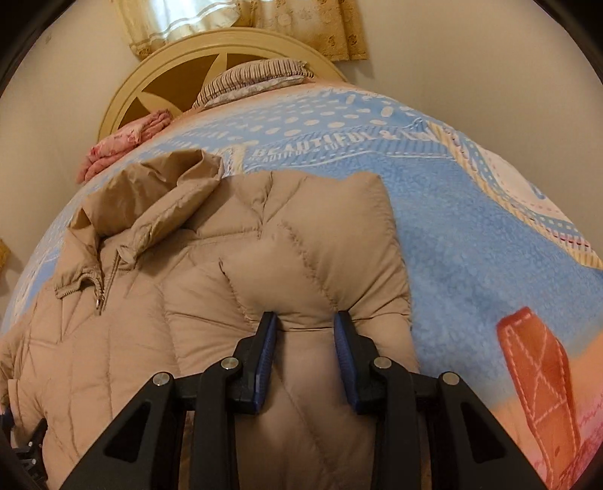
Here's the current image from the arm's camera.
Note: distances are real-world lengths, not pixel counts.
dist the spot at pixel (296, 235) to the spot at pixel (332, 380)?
It's about 0.069 m.
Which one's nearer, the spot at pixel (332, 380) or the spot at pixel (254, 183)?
Going with the spot at pixel (332, 380).
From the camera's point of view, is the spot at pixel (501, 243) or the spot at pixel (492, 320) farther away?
That's the spot at pixel (501, 243).
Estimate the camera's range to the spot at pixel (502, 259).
Its depth is about 0.121 m.
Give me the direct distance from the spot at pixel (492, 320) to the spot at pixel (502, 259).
Straight line: 0.056 m.
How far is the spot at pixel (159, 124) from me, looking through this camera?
It's about 0.867 m away.
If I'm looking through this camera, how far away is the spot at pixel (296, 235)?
0.111 m.
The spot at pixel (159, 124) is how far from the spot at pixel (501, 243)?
Around 1.350 m.
